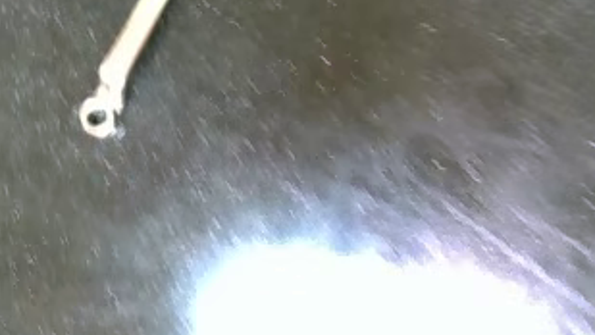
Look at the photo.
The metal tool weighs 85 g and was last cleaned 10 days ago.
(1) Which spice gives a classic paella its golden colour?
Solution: Saffron
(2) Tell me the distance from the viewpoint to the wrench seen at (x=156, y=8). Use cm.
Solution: 30.6 cm
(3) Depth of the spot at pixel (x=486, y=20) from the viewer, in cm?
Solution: 30.2 cm
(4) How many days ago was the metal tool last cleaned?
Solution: 10 days ago
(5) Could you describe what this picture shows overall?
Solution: A metal tool with a ring-shaped end reaches in from the top left over a dark, speckled surface. A very bright white glare fills much of the bottom of the picture, and the image looks slightly blurred.
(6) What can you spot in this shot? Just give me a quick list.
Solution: A ring-ended metal tool, a dark speckled surface, bright glare
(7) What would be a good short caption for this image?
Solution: A ring-ended wrench on a dark, speckled surface beside a bright glare.
